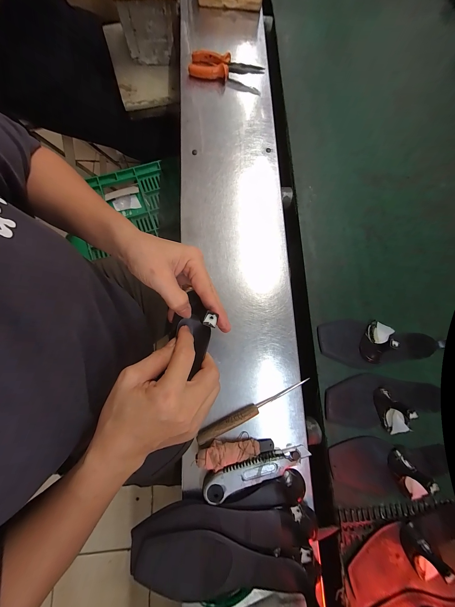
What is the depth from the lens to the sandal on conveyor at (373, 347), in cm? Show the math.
Opposite edges: (318, 342), (444, 346)
Physical span parallel to the image plane ≈ 22.2 cm
Apparent span = sqrt((444 - 318)^2 + (346 - 342)^2) = 126 px
Focal length ≈ 210 px
Distance from the camera = focal length * physical span / apparent span = 210 * 22.2 / 126 = 37.0 cm
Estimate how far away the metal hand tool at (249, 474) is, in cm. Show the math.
Opposite edges: (202, 494), (304, 446)
Physical span parallel to the image plane ≈ 16.3 cm
Apparent span = sqrt((304 - 202)^2 + (494 - 446)^2) = 113 px
Distance from the camera = focal length * physical span / apparent span = 210 * 16.3 / 113 = 30.3 cm
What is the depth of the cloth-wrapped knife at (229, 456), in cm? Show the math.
Opposite edges: (198, 467), (271, 439)
Physical span parallel to the image plane ≈ 11.7 cm
Apparent span = sqrt((271 - 198)^2 + (467 - 439)^2) = 78 px
Distance from the camera = focal length * physical span / apparent span = 210 * 11.7 / 78 = 31.5 cm
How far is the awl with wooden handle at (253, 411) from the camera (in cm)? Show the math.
Opposite edges: (198, 445), (309, 378)
Physical span parallel to the image plane ≈ 20.4 cm
Apparent span = sqrt((309 - 198)^2 + (445 - 378)^2) = 130 px
Distance from the camera = focal length * physical span / apparent span = 210 * 20.4 / 130 = 33.0 cm
